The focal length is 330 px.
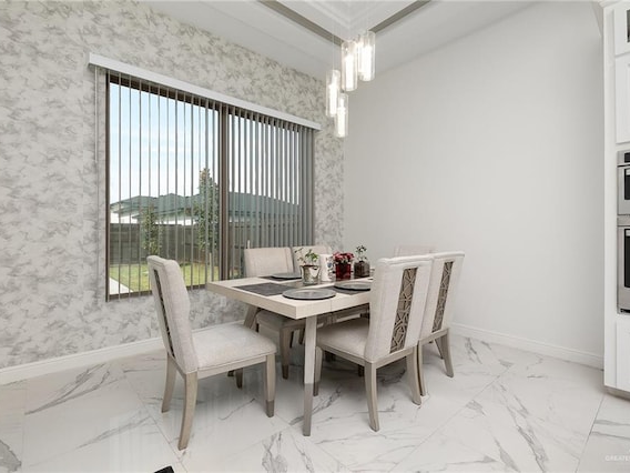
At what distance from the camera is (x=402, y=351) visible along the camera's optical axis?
196 cm

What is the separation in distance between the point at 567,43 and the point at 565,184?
1.17m

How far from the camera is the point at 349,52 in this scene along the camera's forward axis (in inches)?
86.8

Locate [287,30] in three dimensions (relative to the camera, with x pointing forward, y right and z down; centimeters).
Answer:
(334, -27, -207)

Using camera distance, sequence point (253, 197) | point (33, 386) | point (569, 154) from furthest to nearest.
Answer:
point (253, 197) > point (569, 154) > point (33, 386)

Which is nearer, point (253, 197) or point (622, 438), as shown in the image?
point (622, 438)

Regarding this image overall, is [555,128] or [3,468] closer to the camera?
[3,468]

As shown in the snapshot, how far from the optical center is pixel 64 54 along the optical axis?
2542 millimetres

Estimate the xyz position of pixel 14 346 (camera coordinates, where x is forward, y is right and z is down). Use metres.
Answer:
(2.36, -2.14, 0.79)

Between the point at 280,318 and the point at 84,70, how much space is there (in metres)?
2.49

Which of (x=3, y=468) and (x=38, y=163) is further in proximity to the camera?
(x=38, y=163)

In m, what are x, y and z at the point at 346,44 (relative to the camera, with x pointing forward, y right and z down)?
(2.21, 0.21, -1.28)

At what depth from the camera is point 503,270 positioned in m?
3.18

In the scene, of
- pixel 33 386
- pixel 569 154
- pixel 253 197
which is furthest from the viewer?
pixel 253 197

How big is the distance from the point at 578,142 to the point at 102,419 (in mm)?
3928

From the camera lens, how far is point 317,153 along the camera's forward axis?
14.6 feet

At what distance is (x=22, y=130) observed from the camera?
2383 millimetres

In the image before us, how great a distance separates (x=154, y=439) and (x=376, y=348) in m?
1.26

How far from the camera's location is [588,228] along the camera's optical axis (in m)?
2.70

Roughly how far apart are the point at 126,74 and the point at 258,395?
109 inches

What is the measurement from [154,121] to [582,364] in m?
4.19

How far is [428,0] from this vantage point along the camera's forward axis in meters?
2.90

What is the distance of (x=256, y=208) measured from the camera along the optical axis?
3.73m
